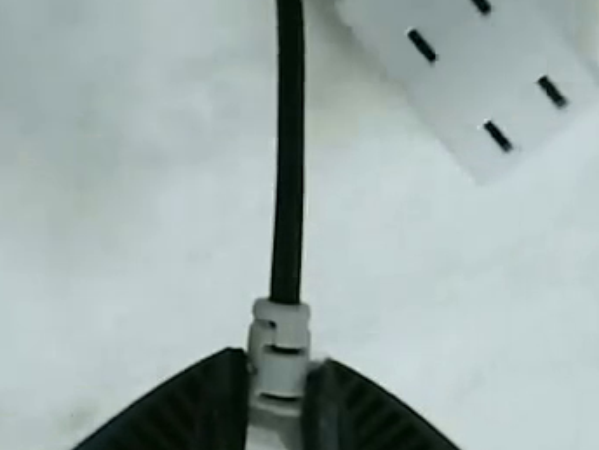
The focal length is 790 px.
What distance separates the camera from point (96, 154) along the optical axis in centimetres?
17.9

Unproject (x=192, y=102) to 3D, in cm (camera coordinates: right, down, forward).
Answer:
(-2.3, -2.7, 17.3)

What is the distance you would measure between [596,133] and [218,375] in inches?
3.85

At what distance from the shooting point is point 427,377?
19.9 centimetres

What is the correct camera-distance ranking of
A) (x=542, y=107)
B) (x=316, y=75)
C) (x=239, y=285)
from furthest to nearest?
1. (x=239, y=285)
2. (x=316, y=75)
3. (x=542, y=107)

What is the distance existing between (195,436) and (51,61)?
97 mm

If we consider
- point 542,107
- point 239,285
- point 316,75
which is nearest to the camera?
point 542,107

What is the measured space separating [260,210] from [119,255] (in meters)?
0.037

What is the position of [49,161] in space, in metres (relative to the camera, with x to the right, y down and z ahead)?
(-0.057, -0.014, 0.181)

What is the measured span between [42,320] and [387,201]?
92 mm

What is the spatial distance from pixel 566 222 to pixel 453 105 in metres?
0.048

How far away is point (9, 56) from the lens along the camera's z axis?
0.560ft

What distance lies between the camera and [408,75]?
0.483 ft

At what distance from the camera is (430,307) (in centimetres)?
19.0

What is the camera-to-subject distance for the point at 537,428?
0.668ft

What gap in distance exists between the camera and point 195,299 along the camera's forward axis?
194 millimetres

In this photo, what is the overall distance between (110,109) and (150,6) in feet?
0.080

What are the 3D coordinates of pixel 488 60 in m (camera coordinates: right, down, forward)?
(0.034, -0.030, 0.145)

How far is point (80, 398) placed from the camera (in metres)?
0.209

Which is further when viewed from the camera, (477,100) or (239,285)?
(239,285)

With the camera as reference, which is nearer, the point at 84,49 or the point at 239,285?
the point at 84,49

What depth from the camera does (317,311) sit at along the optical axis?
19.3 centimetres

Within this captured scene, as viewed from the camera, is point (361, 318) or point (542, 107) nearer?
point (542, 107)
